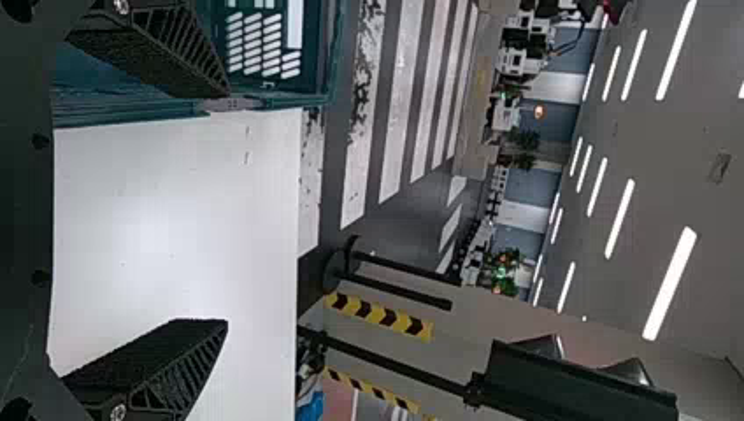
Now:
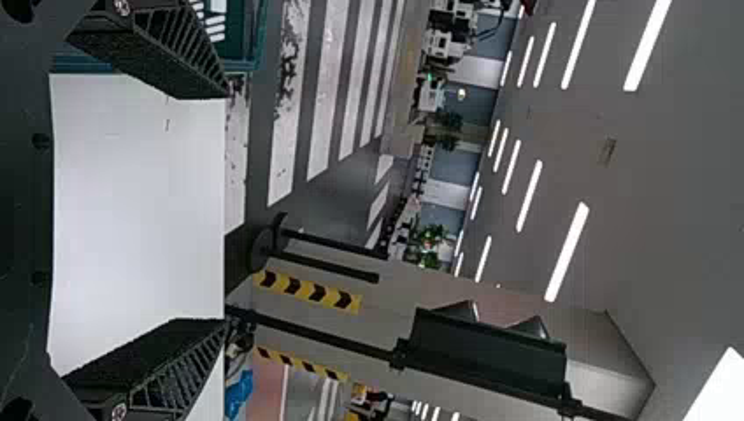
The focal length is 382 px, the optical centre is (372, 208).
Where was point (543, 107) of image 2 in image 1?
[633, 122]
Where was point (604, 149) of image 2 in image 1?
[715, 166]
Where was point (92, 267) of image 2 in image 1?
[175, 295]
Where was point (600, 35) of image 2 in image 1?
[705, 38]
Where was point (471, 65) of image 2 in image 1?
[548, 81]
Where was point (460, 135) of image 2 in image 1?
[538, 154]
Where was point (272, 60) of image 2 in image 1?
[346, 89]
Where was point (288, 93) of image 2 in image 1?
[361, 119]
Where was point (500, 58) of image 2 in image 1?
[582, 72]
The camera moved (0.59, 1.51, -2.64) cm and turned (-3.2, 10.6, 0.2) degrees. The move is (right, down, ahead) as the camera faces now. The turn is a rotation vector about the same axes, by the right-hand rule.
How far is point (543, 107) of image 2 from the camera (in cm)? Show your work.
Match in image 1: (633, 122)
Lens distortion: small
With the camera's turn undone = (633, 122) rotated by (3.2, -10.6, -0.2) degrees = (542, 108)
Shift in x = 542 - 543 = -1 px, too small to triangulate
Depth: about 686.2 cm
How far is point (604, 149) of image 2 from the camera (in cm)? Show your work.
Match in image 1: (715, 166)
Lens distortion: small
With the camera's turn undone = (715, 166) rotated by (3.2, -10.6, -0.2) degrees = (606, 150)
Shift in x = 606 - 604 = 2 px, too small to triangulate
Depth: about 378.4 cm
